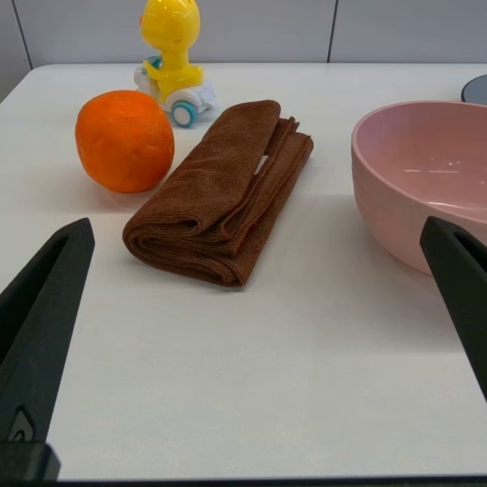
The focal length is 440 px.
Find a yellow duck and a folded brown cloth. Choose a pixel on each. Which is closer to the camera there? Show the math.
Yellow duck: at (174, 58), depth ≈ 41.6 cm
Folded brown cloth: at (220, 193), depth ≈ 29.6 cm
Depths: 29.6 < 41.6
Answer: folded brown cloth
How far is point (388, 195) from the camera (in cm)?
23.3
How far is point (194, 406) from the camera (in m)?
0.22
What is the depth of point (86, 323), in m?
0.26
